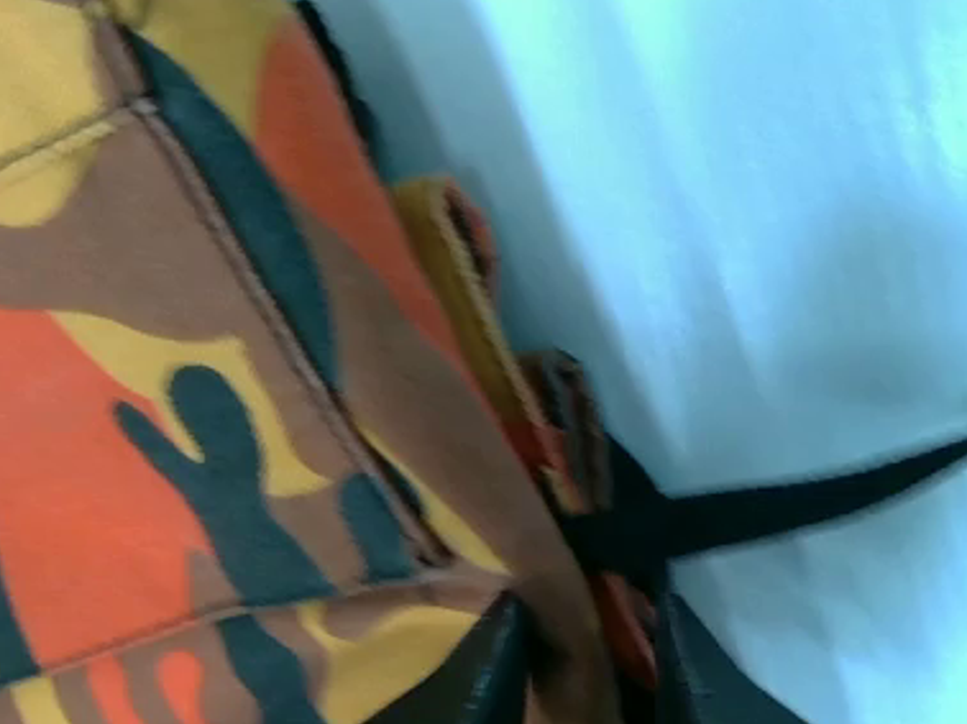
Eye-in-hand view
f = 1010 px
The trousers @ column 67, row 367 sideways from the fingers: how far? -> 7.6 cm left, more or less.
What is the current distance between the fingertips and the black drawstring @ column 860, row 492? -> Roughly 4.4 cm.
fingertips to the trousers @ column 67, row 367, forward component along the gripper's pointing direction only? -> Around 2.4 cm forward.
